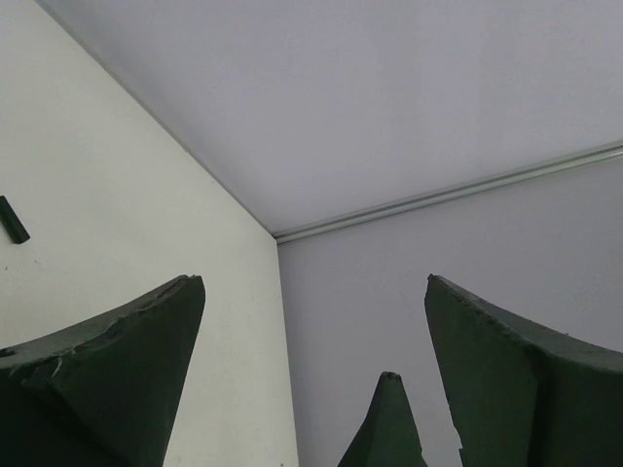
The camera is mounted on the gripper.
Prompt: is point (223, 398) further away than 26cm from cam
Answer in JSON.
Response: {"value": true}

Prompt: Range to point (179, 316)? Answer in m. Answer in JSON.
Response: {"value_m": 0.12}

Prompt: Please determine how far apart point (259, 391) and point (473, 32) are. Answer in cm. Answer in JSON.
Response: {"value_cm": 68}

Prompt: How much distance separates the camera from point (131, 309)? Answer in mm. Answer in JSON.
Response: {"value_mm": 104}

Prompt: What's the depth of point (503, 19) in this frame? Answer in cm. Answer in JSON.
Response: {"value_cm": 54}

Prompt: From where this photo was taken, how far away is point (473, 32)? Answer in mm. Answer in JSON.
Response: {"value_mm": 555}

